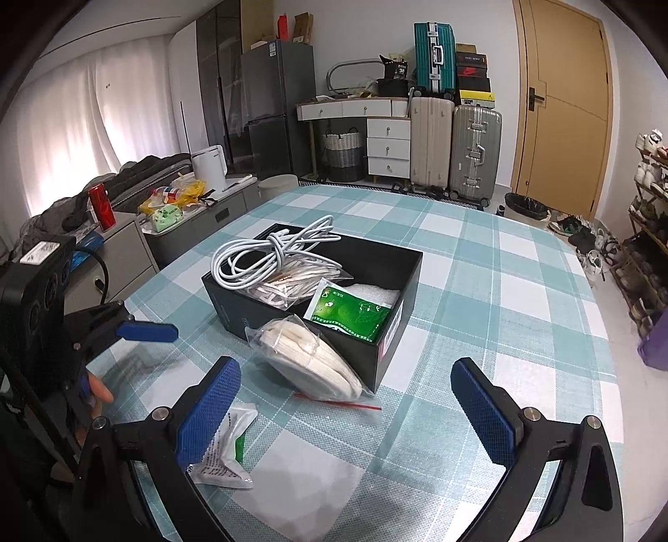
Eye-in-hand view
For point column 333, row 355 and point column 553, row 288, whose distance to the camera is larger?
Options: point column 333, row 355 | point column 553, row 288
point column 553, row 288
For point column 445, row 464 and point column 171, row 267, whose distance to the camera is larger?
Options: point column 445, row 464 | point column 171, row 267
point column 171, row 267
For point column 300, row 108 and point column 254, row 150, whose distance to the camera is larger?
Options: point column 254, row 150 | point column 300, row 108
point column 254, row 150
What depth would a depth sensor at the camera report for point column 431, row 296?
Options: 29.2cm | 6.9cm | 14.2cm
29.2cm
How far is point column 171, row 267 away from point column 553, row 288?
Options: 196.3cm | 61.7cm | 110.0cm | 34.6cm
61.7cm
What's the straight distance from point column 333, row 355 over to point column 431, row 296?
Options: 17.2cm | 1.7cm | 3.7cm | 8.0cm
17.2cm
